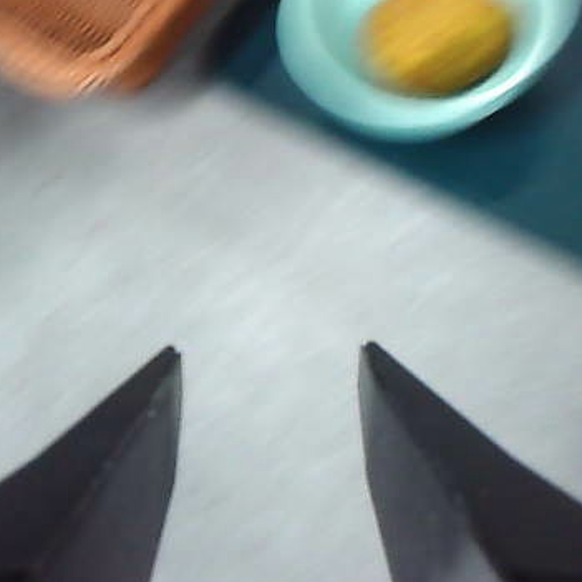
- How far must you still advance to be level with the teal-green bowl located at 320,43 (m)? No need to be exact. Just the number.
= 0.26
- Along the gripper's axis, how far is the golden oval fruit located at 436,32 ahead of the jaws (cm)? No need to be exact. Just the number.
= 25
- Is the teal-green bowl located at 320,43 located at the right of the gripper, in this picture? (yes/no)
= Yes
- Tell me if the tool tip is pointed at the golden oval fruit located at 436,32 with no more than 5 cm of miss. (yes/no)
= No
